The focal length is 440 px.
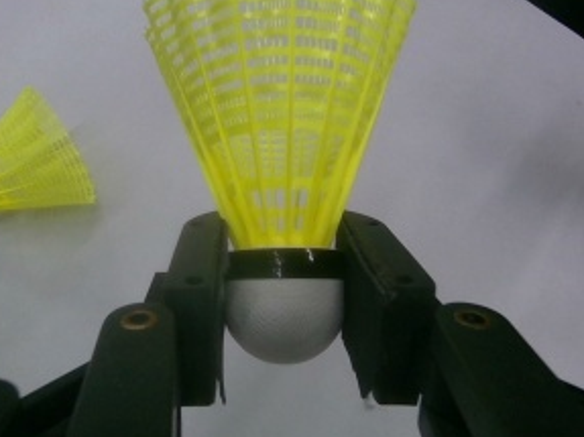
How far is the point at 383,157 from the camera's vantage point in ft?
1.042

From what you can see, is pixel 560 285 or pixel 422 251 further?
pixel 560 285

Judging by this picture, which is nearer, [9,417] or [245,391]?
[9,417]

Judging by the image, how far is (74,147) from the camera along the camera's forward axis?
24.4cm

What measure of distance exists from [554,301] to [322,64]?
0.970 feet

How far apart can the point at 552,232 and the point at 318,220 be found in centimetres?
30.8

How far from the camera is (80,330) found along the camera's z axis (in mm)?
210

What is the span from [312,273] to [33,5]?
1.015ft

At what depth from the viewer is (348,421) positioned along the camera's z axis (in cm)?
23.3

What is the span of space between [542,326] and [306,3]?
291 millimetres

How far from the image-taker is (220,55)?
0.074 metres

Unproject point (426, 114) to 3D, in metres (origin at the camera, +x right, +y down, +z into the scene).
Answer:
(0.100, -0.078, 0.348)

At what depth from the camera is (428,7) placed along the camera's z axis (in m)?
0.405

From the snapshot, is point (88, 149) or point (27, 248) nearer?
point (27, 248)

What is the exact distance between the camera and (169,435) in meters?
0.049

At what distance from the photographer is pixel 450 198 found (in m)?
0.320

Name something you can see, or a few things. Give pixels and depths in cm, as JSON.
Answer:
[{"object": "yellow shuttlecock", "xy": [279, 108], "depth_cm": 7.6}]

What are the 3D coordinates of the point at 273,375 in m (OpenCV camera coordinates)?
(-0.010, 0.082, 0.231)
